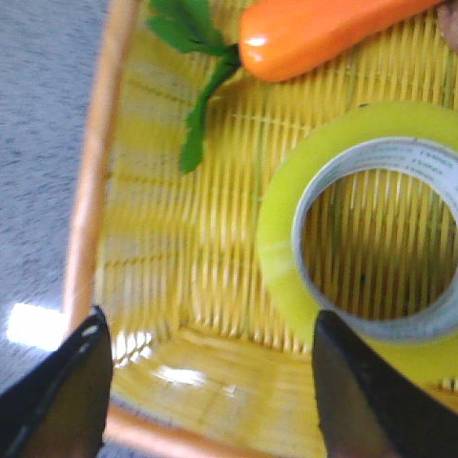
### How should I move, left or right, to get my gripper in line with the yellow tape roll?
Right

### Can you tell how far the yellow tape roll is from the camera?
199 mm

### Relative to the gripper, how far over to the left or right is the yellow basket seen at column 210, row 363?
2 mm to the right

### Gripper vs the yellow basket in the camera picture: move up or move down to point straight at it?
Down

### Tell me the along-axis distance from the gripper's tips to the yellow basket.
91 mm

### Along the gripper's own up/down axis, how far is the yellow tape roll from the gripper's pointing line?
31 mm up

